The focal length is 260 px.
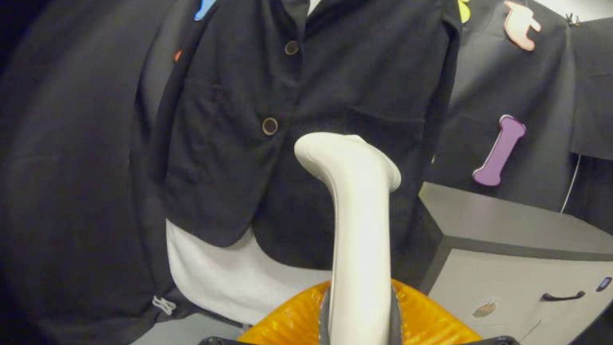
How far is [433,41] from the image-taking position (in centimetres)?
29.3

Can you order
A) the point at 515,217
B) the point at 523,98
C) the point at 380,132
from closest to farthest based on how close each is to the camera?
1. the point at 380,132
2. the point at 515,217
3. the point at 523,98

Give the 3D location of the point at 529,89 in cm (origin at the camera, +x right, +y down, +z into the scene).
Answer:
(80.7, -38.3, 63.8)

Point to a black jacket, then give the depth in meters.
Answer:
(317, 89), 0.312 meters

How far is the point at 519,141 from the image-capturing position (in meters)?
0.720

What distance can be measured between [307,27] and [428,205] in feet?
1.111

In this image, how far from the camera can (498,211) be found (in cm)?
36.8

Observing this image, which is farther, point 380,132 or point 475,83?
point 475,83

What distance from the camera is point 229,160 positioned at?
1.090 feet

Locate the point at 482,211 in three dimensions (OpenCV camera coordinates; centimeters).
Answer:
(29.0, 7.5, 35.1)

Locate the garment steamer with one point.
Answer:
[357, 247]

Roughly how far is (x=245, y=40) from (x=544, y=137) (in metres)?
1.055

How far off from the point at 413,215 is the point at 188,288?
0.393 metres

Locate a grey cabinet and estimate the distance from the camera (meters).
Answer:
(533, 263), 0.212 meters

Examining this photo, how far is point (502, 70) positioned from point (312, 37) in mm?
804

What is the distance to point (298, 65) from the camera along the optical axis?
310 mm

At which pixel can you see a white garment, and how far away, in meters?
(230, 275), 0.343 meters

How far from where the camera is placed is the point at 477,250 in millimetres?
228

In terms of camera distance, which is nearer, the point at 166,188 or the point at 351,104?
the point at 351,104

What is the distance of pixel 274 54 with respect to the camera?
12.39 inches

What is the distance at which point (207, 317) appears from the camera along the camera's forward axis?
47.08 inches
